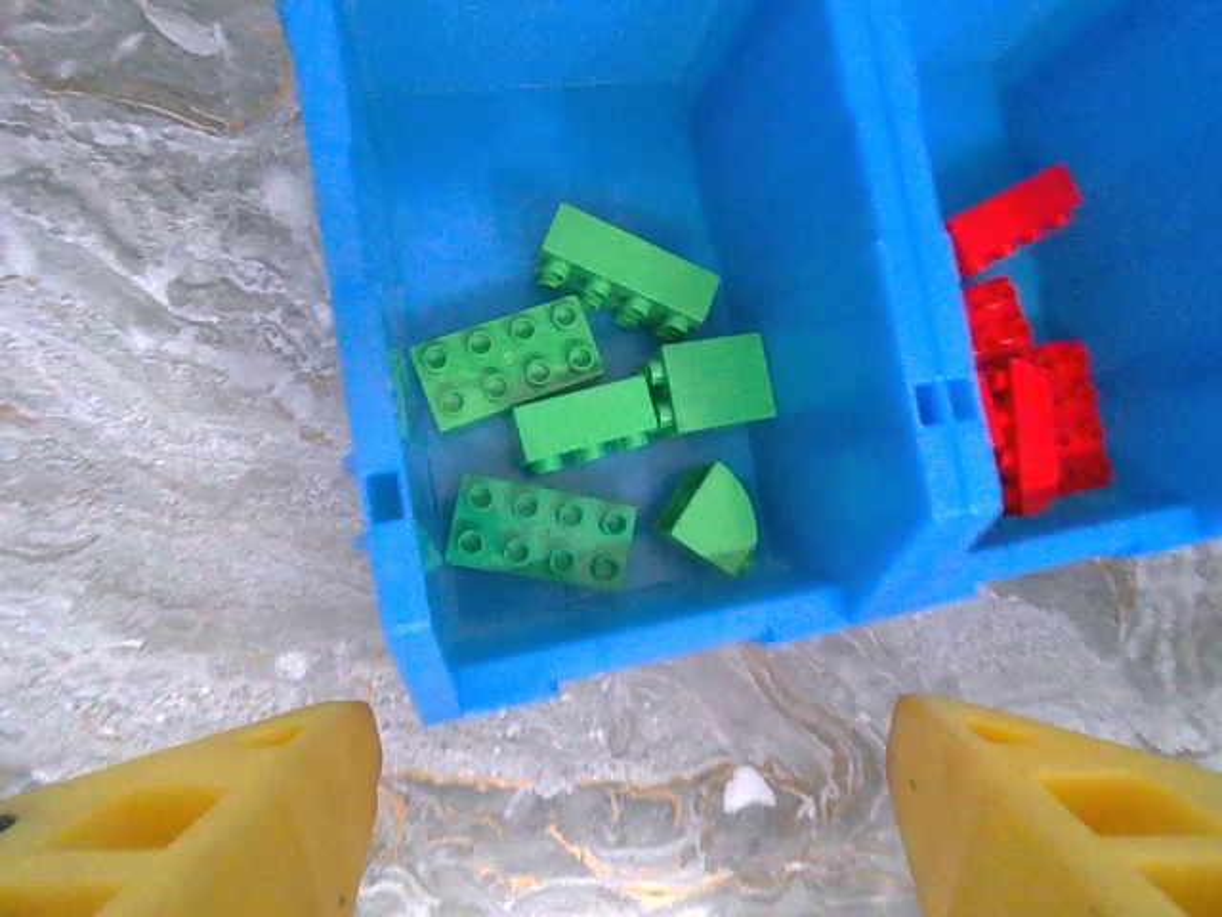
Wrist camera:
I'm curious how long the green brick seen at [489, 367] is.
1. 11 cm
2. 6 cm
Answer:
2. 6 cm
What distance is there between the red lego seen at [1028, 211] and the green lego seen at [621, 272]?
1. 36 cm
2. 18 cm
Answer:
2. 18 cm
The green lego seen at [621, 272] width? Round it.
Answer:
3 cm
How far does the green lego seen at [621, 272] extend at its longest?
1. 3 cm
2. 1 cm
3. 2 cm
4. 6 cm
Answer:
4. 6 cm
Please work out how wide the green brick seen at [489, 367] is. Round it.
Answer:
3 cm
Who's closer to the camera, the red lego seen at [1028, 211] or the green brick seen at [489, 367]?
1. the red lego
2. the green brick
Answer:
2. the green brick
